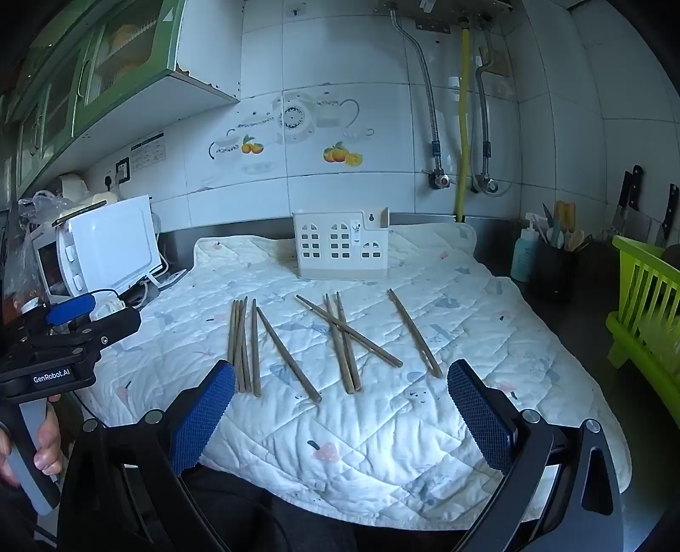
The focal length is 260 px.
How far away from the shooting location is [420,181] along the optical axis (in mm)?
608

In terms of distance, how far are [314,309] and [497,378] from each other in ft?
0.944

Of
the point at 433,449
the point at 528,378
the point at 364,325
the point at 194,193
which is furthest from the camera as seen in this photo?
the point at 194,193

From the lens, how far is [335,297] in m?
0.463

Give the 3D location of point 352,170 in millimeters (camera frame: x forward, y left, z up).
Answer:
(614, -32, 299)

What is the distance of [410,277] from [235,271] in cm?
42.1

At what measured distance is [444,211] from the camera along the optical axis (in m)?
0.634

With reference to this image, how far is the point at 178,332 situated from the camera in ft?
1.211

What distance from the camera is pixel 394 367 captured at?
0.949 ft

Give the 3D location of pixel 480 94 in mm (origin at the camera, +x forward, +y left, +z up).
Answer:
(458, -360, 496)

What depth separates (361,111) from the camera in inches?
21.47

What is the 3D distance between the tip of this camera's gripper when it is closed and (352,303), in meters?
0.312

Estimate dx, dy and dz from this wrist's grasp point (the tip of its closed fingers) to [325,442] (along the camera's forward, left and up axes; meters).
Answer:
(0.083, 0.014, -0.105)

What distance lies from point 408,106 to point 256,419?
71.1 cm

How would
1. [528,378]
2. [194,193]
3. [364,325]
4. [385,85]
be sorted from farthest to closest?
[194,193], [385,85], [364,325], [528,378]

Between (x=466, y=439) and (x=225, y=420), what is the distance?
0.239 metres

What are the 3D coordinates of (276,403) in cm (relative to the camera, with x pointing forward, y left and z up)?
(24.6, 6.4, -11.8)

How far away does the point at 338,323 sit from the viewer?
0.371m

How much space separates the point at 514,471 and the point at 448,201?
0.687m

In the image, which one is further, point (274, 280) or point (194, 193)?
point (194, 193)

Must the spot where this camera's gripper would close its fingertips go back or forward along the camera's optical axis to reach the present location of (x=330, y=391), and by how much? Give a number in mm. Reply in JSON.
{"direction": "forward", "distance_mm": 131}

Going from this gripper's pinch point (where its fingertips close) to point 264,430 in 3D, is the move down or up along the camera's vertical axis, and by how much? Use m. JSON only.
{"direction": "down", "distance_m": 0.100}

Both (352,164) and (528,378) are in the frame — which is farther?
(352,164)

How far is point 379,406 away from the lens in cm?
23.6

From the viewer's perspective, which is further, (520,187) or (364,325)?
(520,187)

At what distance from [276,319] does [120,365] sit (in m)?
0.272

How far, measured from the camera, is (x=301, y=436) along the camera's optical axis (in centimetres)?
21.6
